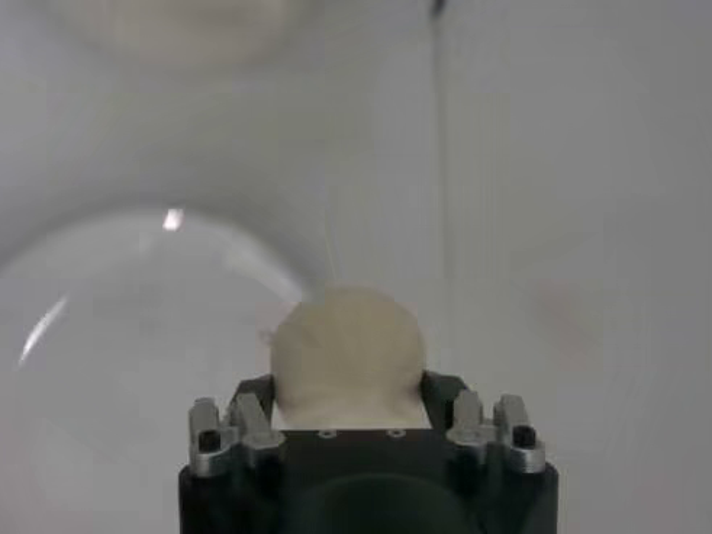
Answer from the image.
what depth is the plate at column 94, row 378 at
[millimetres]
It's about 368 millimetres away.
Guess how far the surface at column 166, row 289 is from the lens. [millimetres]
401 millimetres from the camera.
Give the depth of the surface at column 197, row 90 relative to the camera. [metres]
The depth is 0.430 metres.
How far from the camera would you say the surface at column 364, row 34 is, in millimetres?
It's about 523 millimetres away.
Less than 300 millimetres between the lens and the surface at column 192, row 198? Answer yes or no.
No
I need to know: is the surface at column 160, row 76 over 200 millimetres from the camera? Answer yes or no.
Yes
